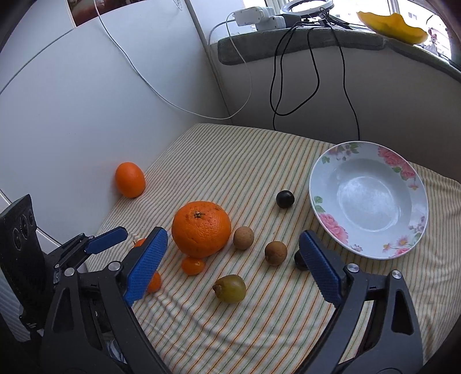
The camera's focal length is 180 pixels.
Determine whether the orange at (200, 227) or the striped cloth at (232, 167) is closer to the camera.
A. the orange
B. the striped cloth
A
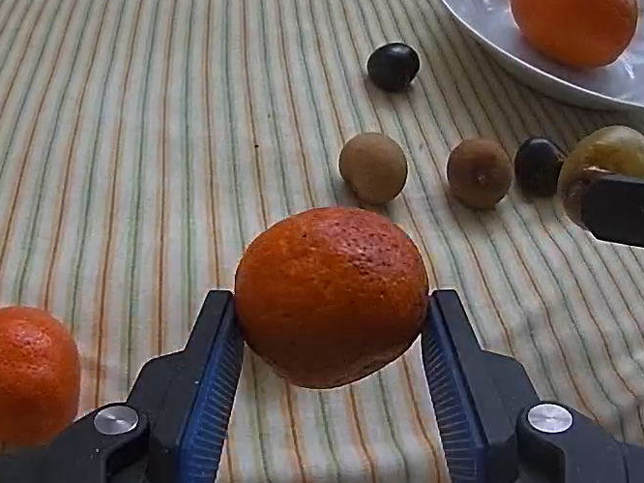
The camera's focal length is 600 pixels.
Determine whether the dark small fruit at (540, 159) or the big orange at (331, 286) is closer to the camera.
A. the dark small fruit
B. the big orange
B
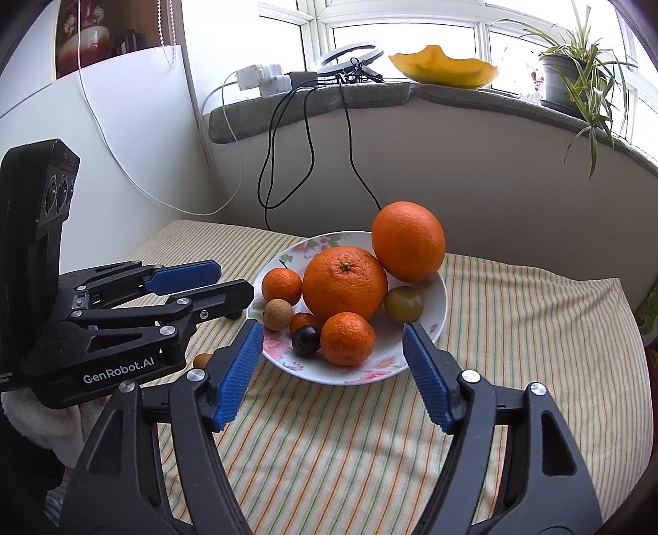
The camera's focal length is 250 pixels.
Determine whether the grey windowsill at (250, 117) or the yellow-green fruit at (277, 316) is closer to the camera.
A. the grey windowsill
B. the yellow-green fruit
B
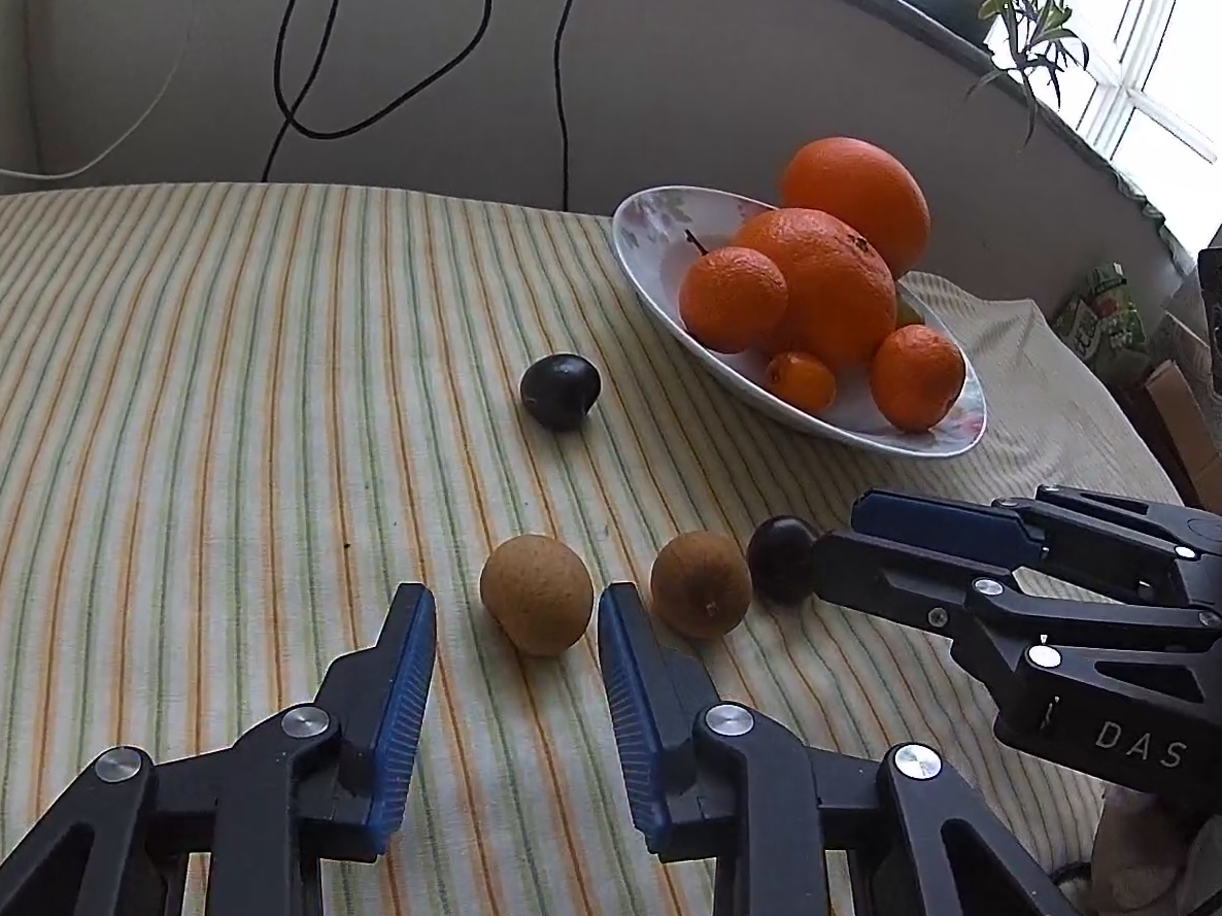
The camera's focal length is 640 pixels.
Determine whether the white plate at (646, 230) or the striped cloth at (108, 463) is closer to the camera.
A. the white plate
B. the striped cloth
B
